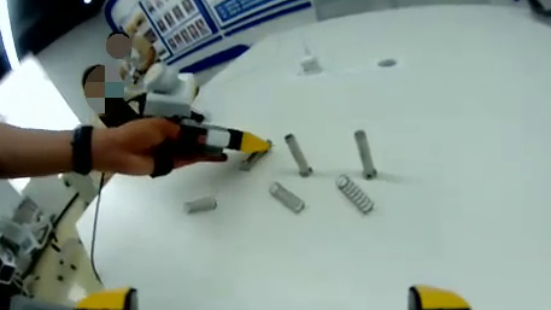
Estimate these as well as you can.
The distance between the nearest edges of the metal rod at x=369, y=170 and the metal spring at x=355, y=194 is 15 mm.
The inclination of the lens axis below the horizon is 33 deg.
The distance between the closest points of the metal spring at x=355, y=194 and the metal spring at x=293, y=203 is 38 mm.
